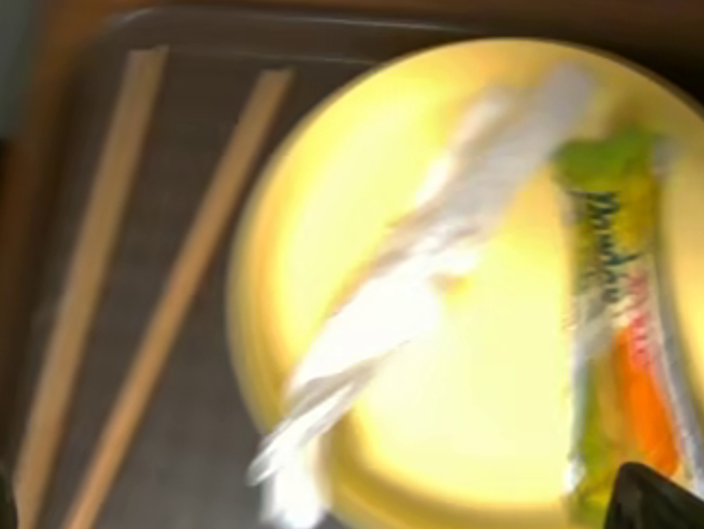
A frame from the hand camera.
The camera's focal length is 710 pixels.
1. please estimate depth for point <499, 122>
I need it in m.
0.276
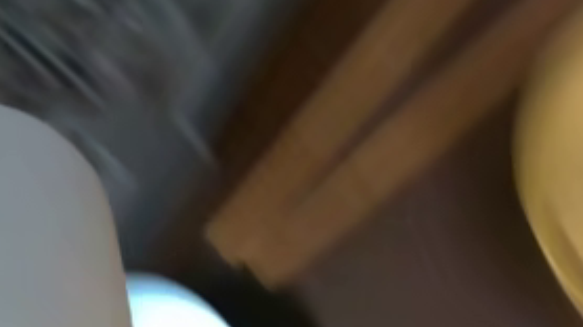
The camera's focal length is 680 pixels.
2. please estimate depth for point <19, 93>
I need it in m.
0.410
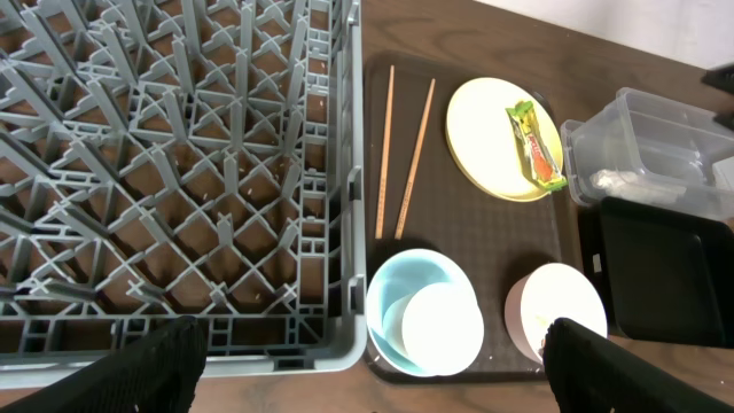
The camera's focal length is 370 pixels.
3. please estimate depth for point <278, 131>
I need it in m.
0.409
